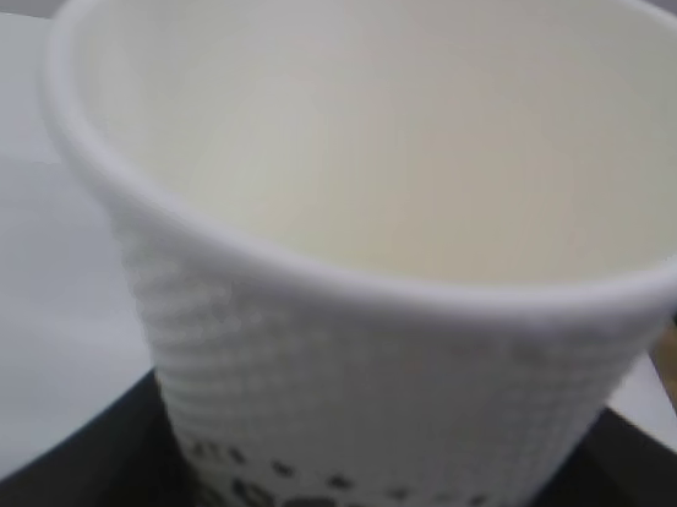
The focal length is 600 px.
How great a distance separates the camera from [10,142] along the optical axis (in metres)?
0.305

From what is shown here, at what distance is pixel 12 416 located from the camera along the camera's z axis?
0.202 metres

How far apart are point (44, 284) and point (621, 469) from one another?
231 mm

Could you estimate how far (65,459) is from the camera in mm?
72

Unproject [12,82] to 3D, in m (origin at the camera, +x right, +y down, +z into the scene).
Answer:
(-0.184, -0.097, 0.344)

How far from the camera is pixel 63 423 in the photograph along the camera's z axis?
8.01 inches

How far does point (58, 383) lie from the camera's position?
21.4cm

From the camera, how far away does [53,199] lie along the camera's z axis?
28.2 centimetres

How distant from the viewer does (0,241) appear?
0.257 meters

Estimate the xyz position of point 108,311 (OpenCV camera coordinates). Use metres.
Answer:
(-0.091, 0.023, 0.241)

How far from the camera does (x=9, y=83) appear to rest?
34.3cm

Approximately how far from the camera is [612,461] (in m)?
0.071

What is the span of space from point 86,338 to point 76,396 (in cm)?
2.5

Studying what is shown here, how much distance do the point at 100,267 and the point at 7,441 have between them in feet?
0.268

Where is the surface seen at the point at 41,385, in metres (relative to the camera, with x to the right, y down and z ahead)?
(-0.103, 0.045, 0.212)

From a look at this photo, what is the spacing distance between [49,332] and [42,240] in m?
0.052
